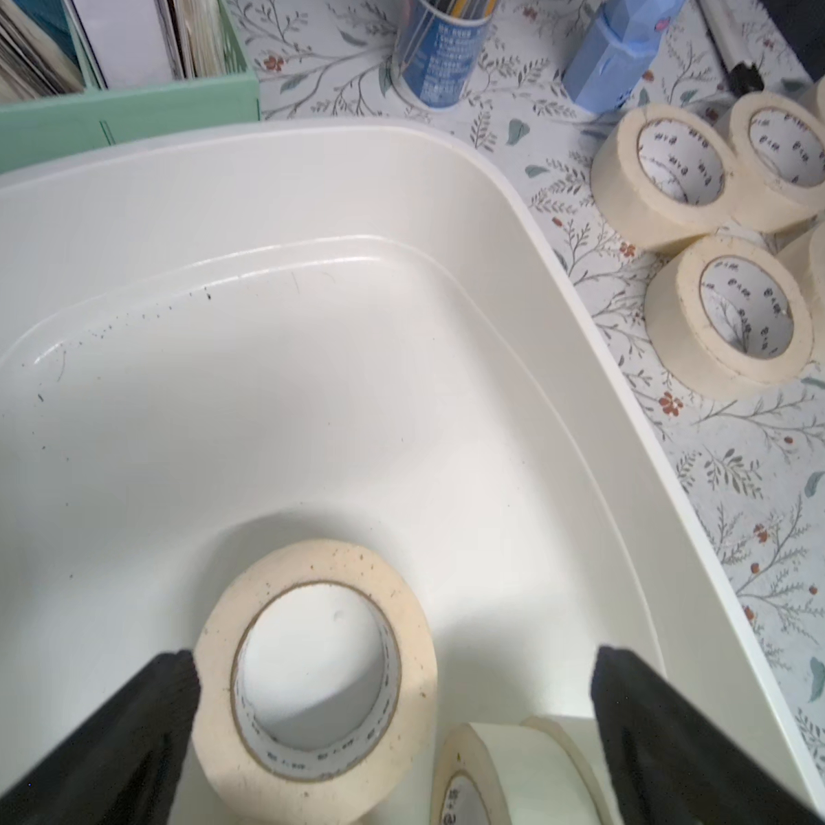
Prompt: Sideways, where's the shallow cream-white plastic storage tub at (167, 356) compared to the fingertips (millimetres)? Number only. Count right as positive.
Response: -136

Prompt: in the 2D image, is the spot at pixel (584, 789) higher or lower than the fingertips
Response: lower

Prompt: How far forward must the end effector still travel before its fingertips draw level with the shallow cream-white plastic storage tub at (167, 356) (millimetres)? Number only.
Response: 206

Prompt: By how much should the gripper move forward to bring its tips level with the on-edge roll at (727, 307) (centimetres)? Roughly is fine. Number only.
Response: 32

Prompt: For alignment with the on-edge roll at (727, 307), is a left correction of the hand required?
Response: no

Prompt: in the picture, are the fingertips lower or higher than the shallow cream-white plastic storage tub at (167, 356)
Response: lower

